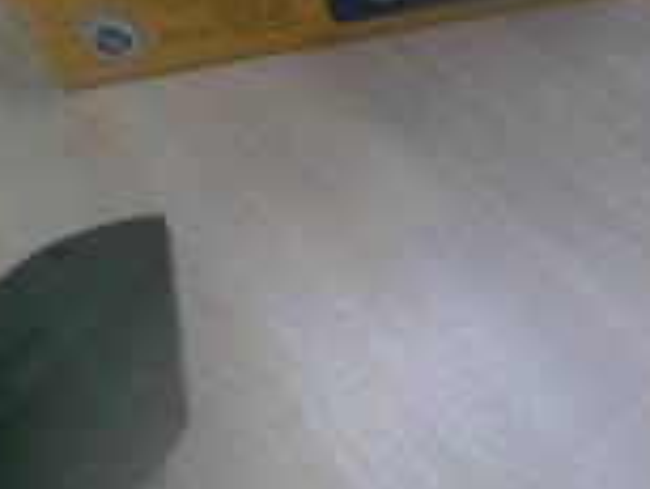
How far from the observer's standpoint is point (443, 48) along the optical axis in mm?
204

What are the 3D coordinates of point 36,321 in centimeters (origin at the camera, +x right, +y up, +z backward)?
(-2.1, -0.6, -7.6)

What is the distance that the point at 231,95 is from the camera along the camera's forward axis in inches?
8.21

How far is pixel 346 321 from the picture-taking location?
0.173 metres

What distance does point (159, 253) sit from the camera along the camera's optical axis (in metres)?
0.090

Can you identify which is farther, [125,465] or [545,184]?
[545,184]

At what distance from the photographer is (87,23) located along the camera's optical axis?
0.658 ft

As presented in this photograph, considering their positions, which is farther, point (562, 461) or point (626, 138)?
point (626, 138)

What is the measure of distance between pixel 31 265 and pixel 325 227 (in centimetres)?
10.1

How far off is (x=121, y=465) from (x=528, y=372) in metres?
0.092

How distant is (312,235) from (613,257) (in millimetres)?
58

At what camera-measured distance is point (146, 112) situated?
0.211m

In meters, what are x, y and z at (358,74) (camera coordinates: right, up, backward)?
(0.008, 0.037, -0.204)

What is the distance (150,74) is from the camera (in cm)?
21.6

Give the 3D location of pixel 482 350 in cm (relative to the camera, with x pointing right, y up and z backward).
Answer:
(2.8, -1.9, -16.4)

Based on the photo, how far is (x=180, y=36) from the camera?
0.673ft

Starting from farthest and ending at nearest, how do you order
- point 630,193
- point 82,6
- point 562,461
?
point 82,6, point 630,193, point 562,461

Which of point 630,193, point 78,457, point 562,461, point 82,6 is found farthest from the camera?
point 82,6

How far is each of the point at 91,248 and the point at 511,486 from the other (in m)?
0.090

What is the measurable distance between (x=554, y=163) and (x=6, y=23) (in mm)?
135

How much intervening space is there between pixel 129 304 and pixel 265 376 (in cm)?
8.9

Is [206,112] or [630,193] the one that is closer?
[630,193]

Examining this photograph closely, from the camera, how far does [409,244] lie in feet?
0.588
